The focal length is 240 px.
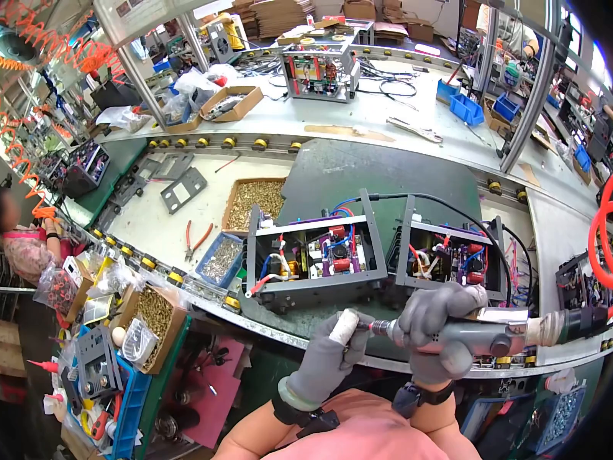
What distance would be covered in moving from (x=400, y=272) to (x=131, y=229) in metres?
0.98

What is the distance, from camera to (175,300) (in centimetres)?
51.6

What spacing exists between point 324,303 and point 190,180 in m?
0.72

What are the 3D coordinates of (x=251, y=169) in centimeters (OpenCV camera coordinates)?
(-20.0, -22.2, 83.0)

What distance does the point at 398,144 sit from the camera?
2.284ft

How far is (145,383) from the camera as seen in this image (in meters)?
0.40

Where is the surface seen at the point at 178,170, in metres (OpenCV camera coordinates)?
(-0.556, -0.261, 0.892)

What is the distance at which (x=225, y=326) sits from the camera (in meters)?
0.75

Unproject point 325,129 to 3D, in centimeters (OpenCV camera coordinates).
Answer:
(7.2, -35.5, 78.1)

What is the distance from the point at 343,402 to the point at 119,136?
69.75 inches

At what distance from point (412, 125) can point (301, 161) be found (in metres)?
0.43

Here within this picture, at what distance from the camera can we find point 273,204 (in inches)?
28.11

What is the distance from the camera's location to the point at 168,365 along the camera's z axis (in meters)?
0.44

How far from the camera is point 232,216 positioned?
70.9cm

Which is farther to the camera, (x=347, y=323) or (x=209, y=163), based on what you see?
(x=209, y=163)

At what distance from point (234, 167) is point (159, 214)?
36.3cm

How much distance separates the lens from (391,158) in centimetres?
67.3

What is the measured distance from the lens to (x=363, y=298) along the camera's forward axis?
471 millimetres

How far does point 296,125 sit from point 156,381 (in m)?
0.94
